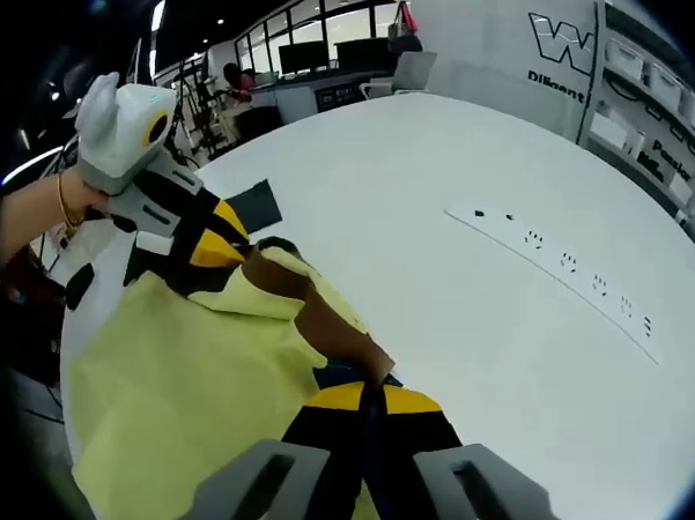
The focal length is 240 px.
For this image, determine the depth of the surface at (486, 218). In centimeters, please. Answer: 20.5 cm.
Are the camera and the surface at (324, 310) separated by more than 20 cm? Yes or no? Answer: No.
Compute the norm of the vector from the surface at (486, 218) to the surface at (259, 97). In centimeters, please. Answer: 259.6 cm.
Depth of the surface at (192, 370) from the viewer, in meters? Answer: 0.136 m.
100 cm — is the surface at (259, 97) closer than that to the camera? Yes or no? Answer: No.
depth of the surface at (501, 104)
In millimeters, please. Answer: 583 mm.
